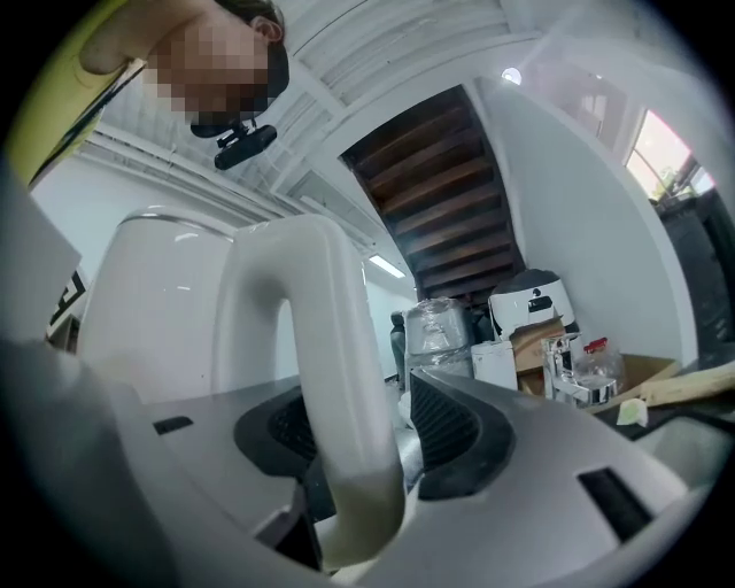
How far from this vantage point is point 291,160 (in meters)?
1.528

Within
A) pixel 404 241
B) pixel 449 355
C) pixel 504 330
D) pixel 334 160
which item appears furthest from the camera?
pixel 404 241

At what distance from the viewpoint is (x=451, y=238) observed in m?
1.792

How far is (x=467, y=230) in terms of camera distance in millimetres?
1684

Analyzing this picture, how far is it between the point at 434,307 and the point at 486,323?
89.2 centimetres

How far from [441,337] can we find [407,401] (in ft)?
1.906

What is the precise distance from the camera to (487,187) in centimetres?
137.8

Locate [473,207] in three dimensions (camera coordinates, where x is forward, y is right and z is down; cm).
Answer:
(153.1, 107.8, -86.3)

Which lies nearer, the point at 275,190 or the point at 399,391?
the point at 275,190

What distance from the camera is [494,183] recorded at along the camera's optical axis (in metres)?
1.326

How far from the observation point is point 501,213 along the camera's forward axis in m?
1.484

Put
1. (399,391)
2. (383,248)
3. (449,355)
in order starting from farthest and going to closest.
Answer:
(383,248) → (399,391) → (449,355)

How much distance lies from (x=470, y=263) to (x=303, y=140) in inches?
93.00

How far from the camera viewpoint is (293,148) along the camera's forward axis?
4.689 feet

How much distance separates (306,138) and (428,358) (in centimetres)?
235.6

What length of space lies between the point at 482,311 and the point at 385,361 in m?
2.568

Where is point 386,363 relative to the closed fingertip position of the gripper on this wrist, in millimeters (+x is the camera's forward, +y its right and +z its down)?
(3697, 410, 1609)

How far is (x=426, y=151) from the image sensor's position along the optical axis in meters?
1.336

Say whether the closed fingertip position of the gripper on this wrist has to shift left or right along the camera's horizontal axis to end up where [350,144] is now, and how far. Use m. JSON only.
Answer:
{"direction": "left", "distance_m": 0.155}

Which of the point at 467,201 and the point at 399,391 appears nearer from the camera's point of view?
the point at 467,201

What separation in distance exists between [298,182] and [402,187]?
113.4 cm

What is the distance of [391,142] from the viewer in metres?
1.322

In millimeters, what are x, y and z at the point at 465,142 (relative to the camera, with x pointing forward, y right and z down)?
(1141, 856, -1312)

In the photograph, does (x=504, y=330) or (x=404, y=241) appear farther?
(x=404, y=241)

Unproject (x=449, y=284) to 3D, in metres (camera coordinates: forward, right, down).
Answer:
(2.302, 1.128, -0.096)

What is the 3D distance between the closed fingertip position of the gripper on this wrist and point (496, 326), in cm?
144.9

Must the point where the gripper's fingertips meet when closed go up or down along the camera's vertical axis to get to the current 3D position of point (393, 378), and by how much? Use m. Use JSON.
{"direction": "down", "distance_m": 1.978}
